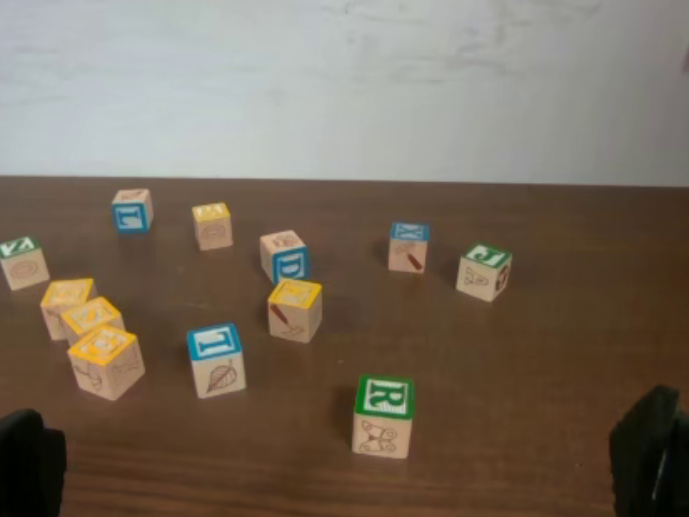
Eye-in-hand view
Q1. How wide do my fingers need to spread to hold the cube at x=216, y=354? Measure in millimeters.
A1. 30 millimeters

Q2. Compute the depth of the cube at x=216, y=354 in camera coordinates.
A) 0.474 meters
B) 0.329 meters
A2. B

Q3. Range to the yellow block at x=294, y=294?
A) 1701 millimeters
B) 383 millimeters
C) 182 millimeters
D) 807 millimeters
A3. B

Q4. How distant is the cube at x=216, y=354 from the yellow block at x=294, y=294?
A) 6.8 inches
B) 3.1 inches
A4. B

